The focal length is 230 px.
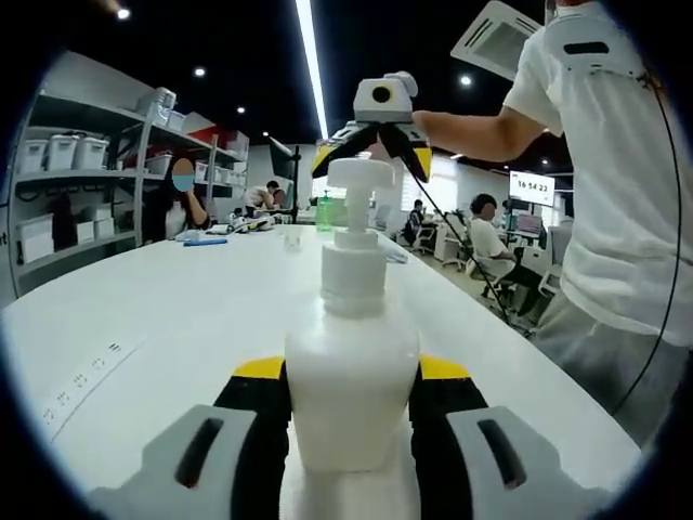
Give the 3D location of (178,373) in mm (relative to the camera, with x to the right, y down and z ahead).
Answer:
(-193, 125, 177)

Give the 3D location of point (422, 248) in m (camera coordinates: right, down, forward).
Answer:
(1.599, -0.278, 4.974)

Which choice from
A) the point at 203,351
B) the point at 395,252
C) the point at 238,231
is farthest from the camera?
the point at 238,231

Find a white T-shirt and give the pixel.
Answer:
[606,184]

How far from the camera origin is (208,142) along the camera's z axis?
3.201 meters

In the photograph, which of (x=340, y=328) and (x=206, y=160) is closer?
(x=340, y=328)

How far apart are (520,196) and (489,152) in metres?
2.552

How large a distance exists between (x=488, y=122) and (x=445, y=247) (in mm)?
4008

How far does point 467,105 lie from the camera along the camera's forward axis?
2.957 meters

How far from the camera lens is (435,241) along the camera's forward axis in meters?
4.672

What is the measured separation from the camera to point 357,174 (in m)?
0.083

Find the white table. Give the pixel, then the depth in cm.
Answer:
[162, 314], 27.9 cm

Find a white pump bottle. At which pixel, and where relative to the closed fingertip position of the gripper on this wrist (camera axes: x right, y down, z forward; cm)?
(353,390), offset (0.3, 0.2, -4.2)

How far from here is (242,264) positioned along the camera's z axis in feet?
1.998

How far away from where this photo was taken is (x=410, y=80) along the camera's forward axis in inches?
9.13

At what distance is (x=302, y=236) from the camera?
1.167m

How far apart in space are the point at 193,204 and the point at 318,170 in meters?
1.350

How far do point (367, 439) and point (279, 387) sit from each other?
0.172 ft

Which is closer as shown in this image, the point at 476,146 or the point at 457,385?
the point at 457,385

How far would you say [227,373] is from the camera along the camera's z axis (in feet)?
0.672
